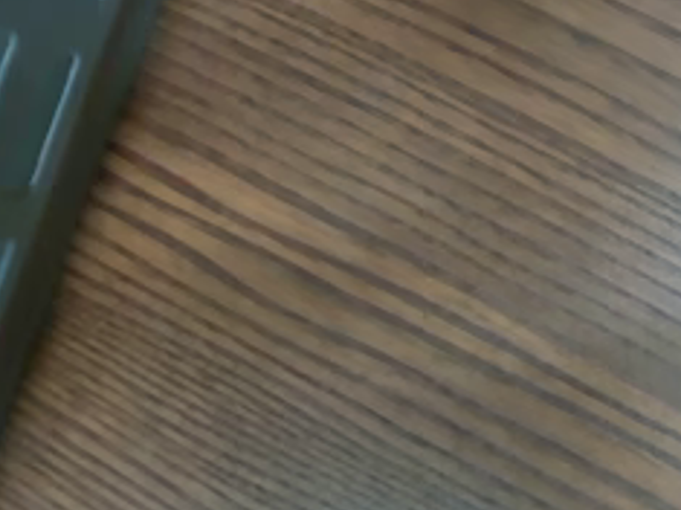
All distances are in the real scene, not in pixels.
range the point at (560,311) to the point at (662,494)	4.6 centimetres.
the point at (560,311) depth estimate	20.5 centimetres.
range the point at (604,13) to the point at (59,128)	11.9 centimetres.
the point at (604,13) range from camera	20.2 centimetres.
